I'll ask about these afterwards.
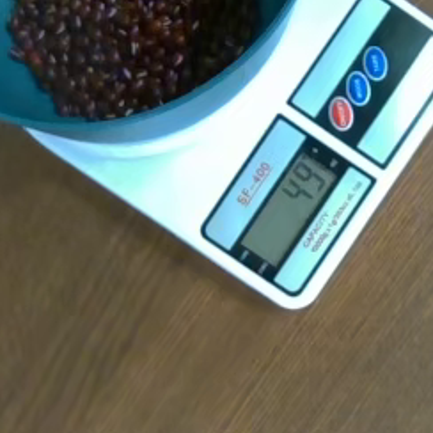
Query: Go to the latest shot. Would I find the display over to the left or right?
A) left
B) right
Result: B)
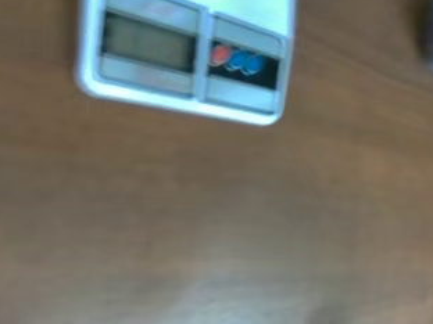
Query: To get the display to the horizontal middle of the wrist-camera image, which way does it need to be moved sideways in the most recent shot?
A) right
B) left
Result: A)
